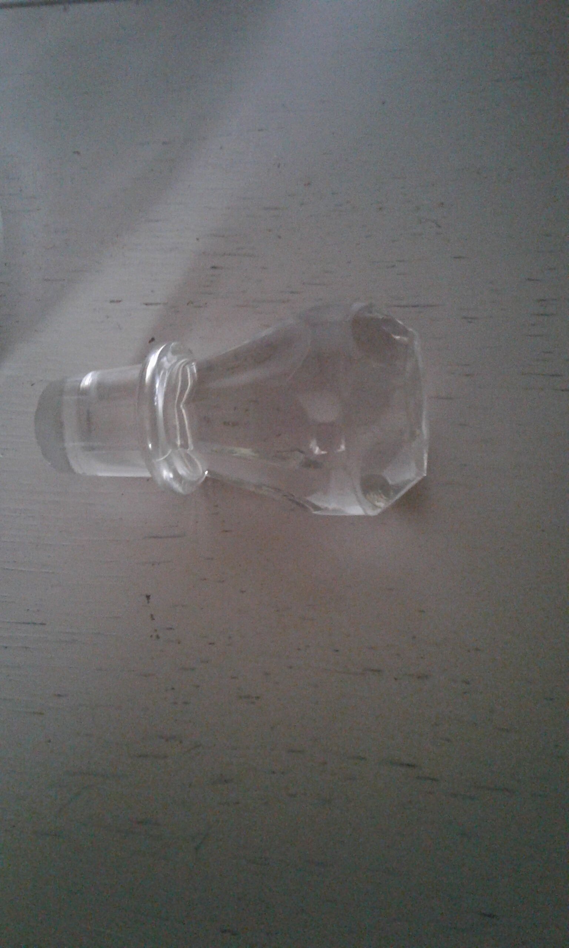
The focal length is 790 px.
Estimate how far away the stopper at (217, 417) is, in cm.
16.9
